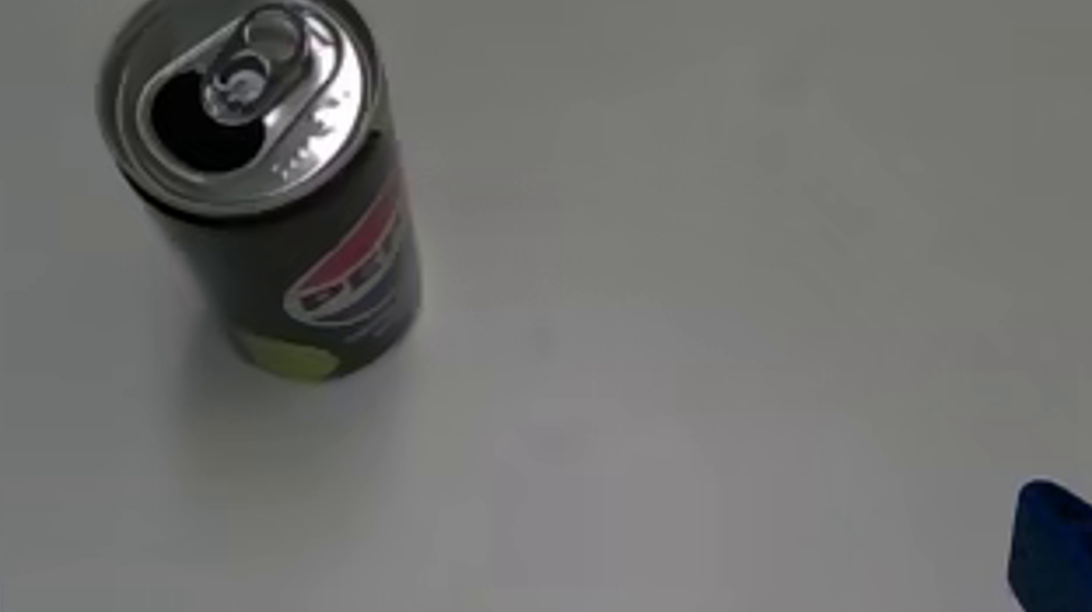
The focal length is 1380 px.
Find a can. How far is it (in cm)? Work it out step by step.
Pixel: (271, 176)
Endpoints: (169, 226), (391, 115)
Span in pixels = sqrt((391 - 169)**2 + (226 - 115)**2) = 248 px
Actual span ~ 4.4 cm
Depth = focal length * actual span / span in pixels = 1380 * 4.4 / 248 = 24.5 cm
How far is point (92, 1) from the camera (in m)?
0.371
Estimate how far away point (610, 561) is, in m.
0.306
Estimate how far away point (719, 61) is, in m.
0.364
